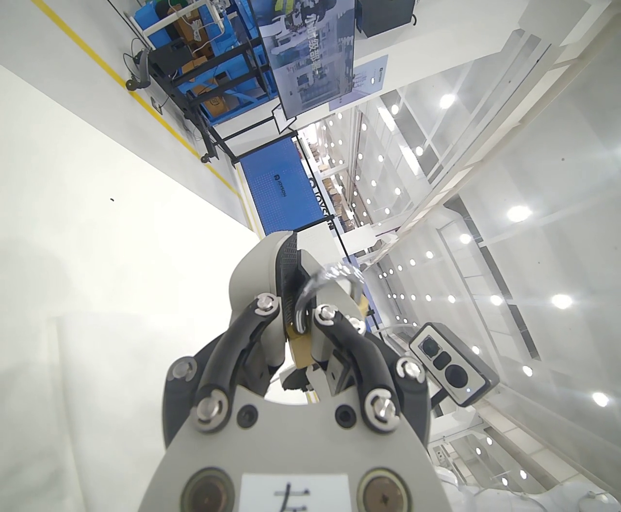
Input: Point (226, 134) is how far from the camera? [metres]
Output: 3.11m
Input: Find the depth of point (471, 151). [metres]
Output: 4.36m
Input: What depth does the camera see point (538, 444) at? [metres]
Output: 4.90m
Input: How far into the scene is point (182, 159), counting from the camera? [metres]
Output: 2.02m
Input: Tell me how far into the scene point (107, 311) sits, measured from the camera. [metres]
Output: 0.20m
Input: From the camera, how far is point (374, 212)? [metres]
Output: 7.74m
